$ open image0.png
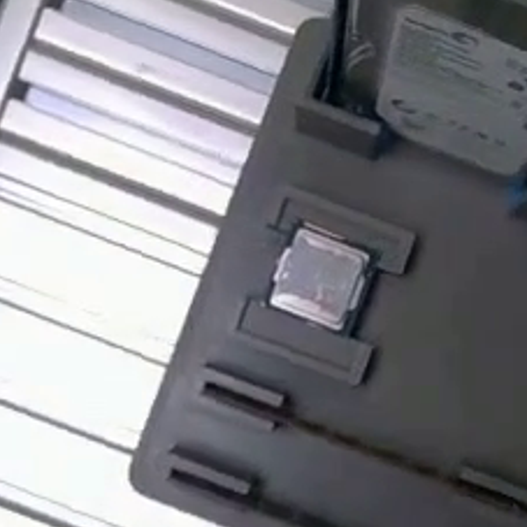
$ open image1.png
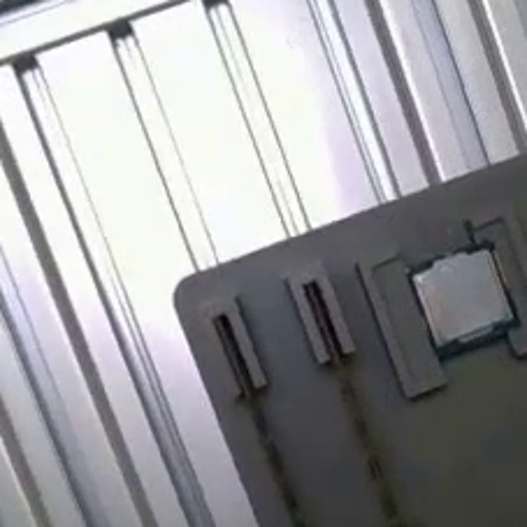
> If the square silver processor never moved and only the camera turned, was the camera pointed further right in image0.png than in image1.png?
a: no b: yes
b: yes
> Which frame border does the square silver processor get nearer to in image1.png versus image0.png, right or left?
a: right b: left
a: right
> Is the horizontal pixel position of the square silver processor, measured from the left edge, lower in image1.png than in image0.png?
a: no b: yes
a: no
